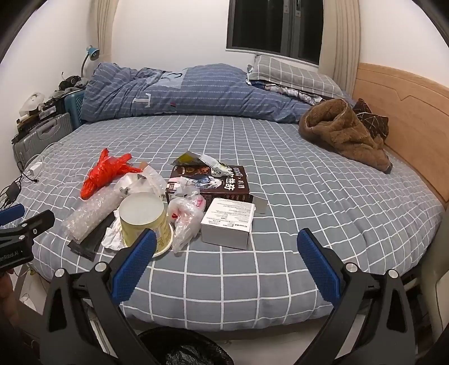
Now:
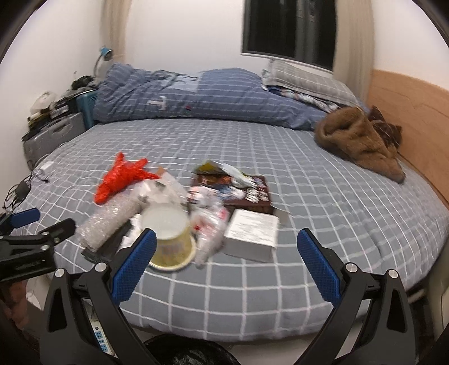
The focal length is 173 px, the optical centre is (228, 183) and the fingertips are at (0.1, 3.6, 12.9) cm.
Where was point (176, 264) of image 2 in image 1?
[155, 252]
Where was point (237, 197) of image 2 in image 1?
[215, 186]
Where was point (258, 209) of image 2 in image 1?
[236, 197]
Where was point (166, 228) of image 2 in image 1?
[142, 215]
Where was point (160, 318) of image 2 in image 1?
[142, 307]
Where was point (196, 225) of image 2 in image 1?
[173, 213]
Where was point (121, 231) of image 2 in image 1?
[104, 223]
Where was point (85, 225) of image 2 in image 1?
[70, 218]
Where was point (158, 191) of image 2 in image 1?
[139, 183]
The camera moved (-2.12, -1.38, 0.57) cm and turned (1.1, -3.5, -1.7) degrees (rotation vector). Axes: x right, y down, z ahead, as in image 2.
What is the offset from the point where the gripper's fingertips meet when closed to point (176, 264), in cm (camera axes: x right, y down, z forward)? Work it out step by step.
Match in image 1: (155, 252)
Lens distortion: too large to triangulate
Depth by eye: about 21.4 cm
Right of the camera: about -7.3 cm
Down from the camera: about 11.4 cm
Offset = (right, down, depth) - fingertips = (-7.3, 11.4, 21.4) - (0.1, 3.6, 12.9) = (-7.4, 7.8, 8.5) cm
Between the fingers? no
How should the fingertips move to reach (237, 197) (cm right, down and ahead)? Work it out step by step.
Match in image 1: (215, 186)
Lens distortion: small
Corrected for the turn = (215, 186) rotated by (-1.1, 3.5, 1.7) degrees = (225, 189)
Shift in x = 225 - 237 = -12 px
Pixels from centre = 225 - 228 = -3 px
Depth = (focal length * move right - pixels from centre * move ahead) / shift = (173 * (-2.12) - (-3) * 0.57) / (-12) = (-366.76 - (-1.71)) / (-12) = -365.05 / (-12) = 30.4 cm
Right of the camera = (x - centre x) * depth / focal length = (237 - 228) * 30.4 / 173 = 1.6 cm
Down from the camera = (y - centre y) * depth / focal length = (197 - 183) * 30.4 / 173 = 2.5 cm
Offset = (right, down, depth) - fingertips = (1.6, 2.5, 30.4) - (0.1, 3.6, 12.9) = (1.5, -1.1, 17.5) cm
Between the fingers? no
